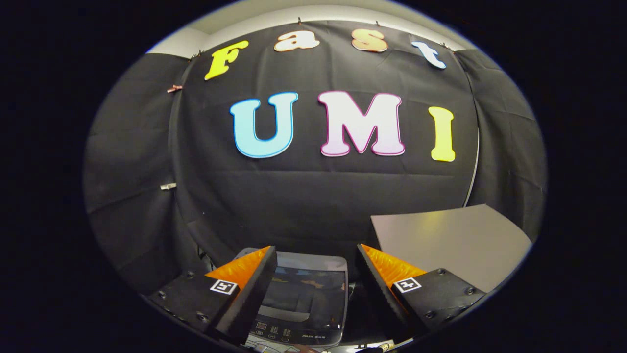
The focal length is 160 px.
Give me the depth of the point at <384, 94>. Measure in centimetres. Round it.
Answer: About 55 centimetres.
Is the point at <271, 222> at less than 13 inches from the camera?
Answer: No.
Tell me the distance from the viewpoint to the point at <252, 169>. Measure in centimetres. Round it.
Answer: About 68 centimetres.
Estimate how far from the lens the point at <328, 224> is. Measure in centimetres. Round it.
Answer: About 71 centimetres.
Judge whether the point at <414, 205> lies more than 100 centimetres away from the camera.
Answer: No.
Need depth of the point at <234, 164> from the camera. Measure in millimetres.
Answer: About 684 millimetres.
